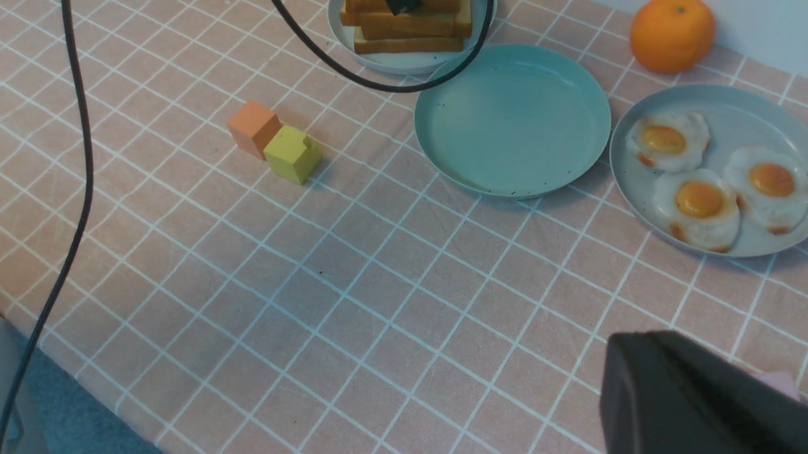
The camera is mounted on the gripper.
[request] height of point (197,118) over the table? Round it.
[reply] 0 centimeters
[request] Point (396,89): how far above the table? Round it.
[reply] 2 centimeters
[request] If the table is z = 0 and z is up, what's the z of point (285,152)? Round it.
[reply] 3 centimeters
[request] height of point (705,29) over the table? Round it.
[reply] 5 centimeters
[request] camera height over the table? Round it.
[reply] 45 centimeters
